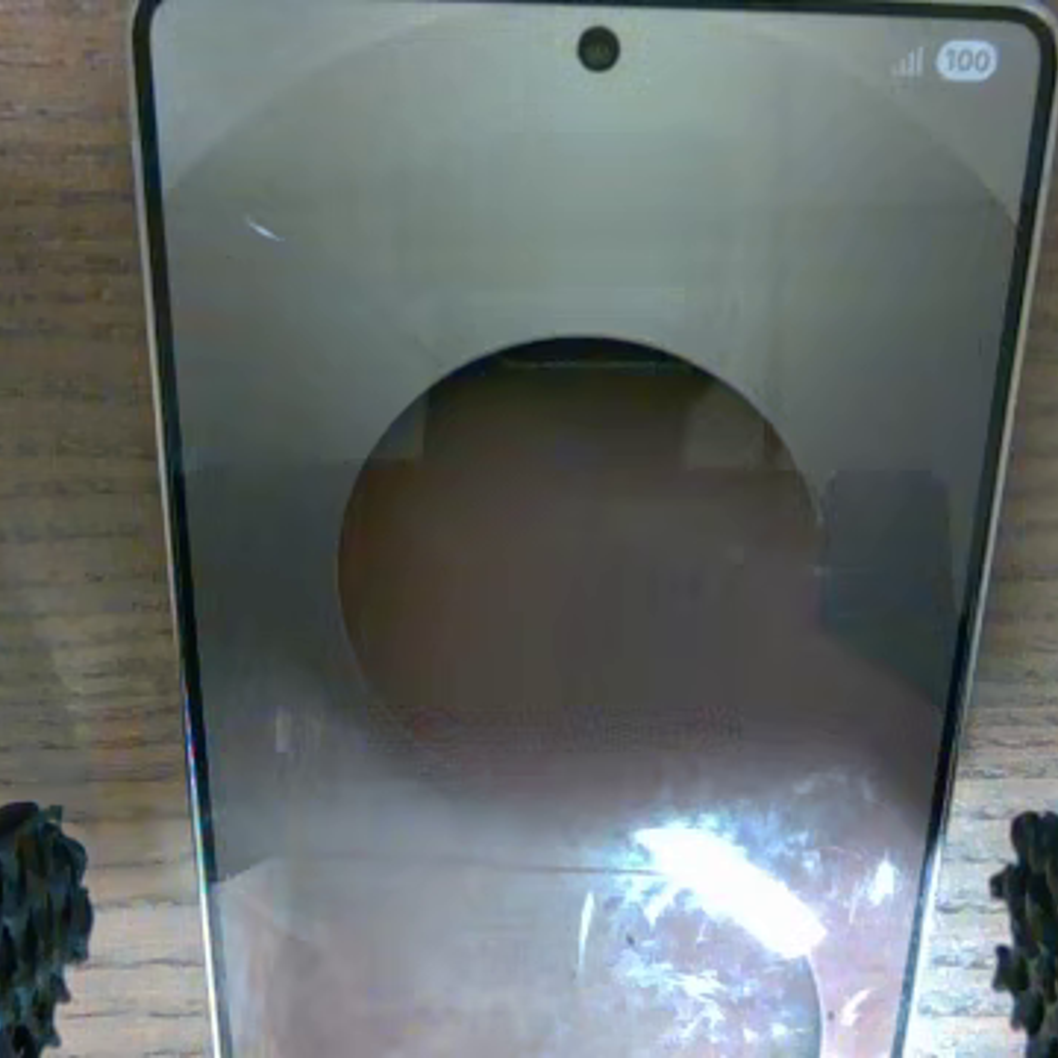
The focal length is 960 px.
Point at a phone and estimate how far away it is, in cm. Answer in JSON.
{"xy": [592, 251], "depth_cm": 8.3}
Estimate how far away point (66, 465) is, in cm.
9.4
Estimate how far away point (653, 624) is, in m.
0.093
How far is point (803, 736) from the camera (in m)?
0.097
